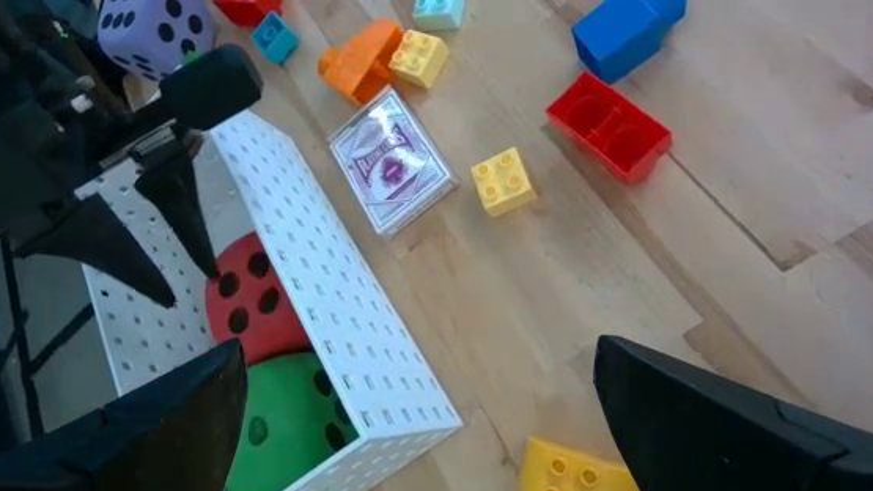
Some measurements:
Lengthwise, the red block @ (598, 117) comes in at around 65 millimetres.
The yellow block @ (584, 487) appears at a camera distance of 269 millimetres.
